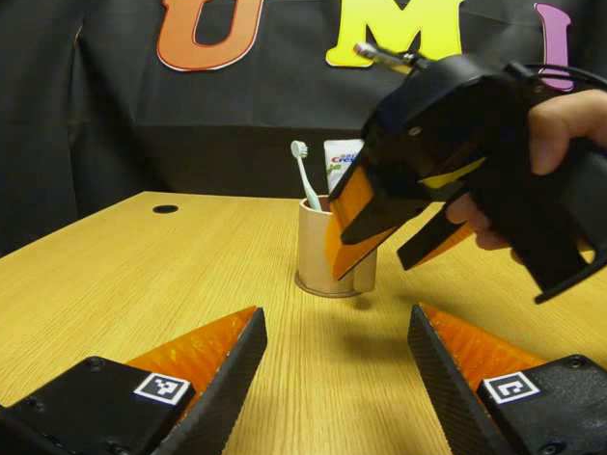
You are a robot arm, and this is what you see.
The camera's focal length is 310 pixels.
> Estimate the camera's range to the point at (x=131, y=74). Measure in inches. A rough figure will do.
23 in
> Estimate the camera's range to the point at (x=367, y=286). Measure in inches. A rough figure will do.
13 in
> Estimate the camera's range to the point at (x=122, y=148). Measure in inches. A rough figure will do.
26 in
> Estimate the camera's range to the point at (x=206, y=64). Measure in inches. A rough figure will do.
23 in
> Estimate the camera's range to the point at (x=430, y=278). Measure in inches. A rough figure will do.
14 in
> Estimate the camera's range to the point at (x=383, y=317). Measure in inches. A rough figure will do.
11 in
